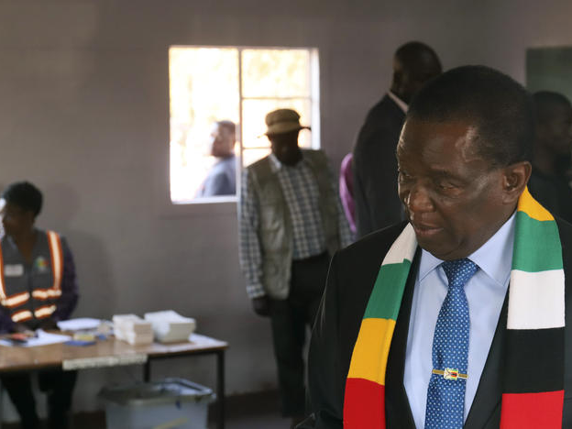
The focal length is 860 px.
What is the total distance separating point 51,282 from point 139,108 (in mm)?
1381

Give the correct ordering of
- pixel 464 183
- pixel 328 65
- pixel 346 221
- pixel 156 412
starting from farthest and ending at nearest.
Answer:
1. pixel 328 65
2. pixel 346 221
3. pixel 156 412
4. pixel 464 183

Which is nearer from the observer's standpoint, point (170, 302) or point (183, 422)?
point (183, 422)

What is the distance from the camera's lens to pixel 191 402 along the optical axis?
4745 mm

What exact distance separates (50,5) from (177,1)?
2.82 feet

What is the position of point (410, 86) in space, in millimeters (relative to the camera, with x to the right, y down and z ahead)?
(561, -577, 3892)

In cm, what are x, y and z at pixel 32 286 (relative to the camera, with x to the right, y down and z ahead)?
(-155, 44, 530)

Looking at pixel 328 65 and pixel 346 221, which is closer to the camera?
pixel 346 221

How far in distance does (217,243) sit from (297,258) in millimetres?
1119

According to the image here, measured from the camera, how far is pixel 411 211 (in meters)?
1.44

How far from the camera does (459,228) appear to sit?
1453 millimetres

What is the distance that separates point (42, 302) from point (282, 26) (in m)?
2.63

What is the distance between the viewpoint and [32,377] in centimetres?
574

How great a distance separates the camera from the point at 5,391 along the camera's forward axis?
5509mm

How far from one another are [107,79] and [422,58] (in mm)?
2692

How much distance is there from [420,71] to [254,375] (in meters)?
3.28

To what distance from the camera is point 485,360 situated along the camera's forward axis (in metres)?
1.45

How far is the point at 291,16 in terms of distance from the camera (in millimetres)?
6379

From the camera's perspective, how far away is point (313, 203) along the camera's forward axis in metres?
5.47

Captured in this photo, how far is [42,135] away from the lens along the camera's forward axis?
5.75 meters

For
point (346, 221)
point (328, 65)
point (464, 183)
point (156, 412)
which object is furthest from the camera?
point (328, 65)

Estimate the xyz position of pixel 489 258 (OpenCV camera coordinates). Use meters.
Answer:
(0.36, 0.08, 1.52)

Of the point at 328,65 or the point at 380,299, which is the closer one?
the point at 380,299
